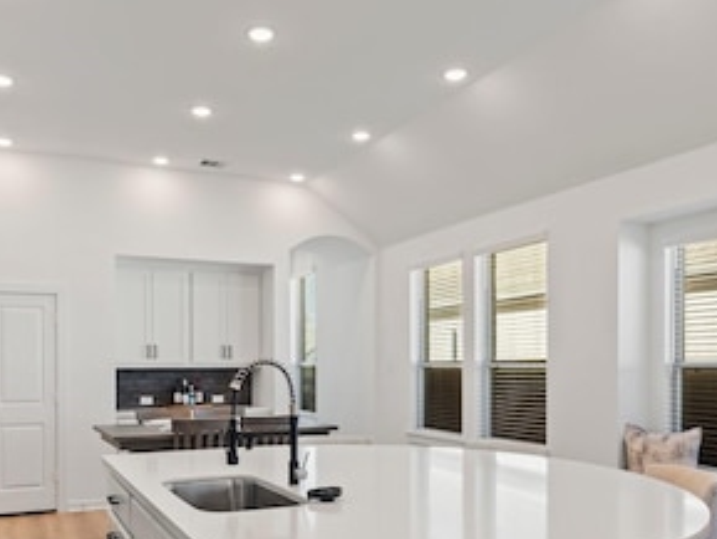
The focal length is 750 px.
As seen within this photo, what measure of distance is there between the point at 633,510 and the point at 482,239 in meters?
4.51

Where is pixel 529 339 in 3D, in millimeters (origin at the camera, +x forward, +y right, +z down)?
(6185, 1366, 590)

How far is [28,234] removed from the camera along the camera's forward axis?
6.44 meters

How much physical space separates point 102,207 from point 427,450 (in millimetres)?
4458

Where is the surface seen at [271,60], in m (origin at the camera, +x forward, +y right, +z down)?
(4.73, -0.54, -1.24)

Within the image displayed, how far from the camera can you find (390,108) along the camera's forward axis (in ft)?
18.5

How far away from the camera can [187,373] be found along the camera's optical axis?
24.8 feet

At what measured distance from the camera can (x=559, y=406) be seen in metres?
5.55

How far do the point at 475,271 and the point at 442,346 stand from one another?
0.94 metres

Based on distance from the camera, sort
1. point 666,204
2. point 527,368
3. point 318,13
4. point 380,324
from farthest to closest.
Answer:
1. point 380,324
2. point 527,368
3. point 666,204
4. point 318,13

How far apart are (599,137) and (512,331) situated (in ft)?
6.25

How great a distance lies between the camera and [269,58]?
469 cm

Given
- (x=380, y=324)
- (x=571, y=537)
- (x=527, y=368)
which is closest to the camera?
(x=571, y=537)

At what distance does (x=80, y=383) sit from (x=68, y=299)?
2.49 feet

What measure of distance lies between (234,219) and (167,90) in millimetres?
2425

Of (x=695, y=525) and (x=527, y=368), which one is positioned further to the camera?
(x=527, y=368)

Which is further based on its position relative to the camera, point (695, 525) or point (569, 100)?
point (569, 100)

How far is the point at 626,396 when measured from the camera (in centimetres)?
509

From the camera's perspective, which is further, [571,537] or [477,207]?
[477,207]

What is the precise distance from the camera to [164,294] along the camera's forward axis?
7.35 metres

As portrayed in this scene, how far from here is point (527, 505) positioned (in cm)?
223

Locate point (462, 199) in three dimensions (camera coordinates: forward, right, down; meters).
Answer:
(6.55, 0.85, -0.55)

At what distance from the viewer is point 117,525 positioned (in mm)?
2973
